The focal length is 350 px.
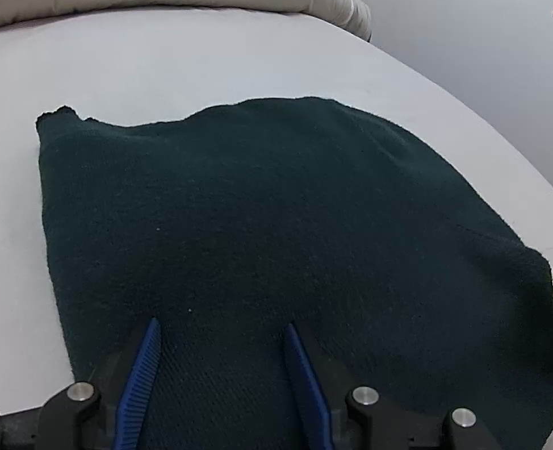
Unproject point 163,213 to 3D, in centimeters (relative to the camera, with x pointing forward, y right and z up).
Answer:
(14.7, -5.0, 0.5)

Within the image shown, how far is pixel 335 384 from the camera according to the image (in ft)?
0.30

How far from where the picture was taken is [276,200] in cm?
16.6

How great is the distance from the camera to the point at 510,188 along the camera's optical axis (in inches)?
12.80

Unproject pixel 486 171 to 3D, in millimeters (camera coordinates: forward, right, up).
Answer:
(334, 238, 60)

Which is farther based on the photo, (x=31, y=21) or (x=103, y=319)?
(x=31, y=21)

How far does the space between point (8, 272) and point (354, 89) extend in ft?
1.28

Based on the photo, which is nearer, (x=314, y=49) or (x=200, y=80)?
(x=200, y=80)

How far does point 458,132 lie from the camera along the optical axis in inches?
15.11

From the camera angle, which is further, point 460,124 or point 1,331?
point 460,124

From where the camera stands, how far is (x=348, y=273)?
0.508 feet

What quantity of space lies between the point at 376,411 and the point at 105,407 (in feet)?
0.22

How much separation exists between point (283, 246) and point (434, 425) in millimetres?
97

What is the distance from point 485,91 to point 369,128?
44.32 inches

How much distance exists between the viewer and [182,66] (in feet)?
1.11

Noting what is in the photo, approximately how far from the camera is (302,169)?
0.18m

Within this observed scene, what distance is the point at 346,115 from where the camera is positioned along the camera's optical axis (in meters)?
0.23

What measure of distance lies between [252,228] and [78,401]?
0.10 metres

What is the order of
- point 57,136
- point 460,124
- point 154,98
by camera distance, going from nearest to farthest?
point 57,136 < point 154,98 < point 460,124

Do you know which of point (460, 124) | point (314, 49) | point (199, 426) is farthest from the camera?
point (314, 49)

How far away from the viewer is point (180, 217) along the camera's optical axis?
0.15 metres

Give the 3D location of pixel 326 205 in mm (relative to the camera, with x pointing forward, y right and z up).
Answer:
(172, 25, 9)

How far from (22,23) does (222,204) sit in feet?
1.88
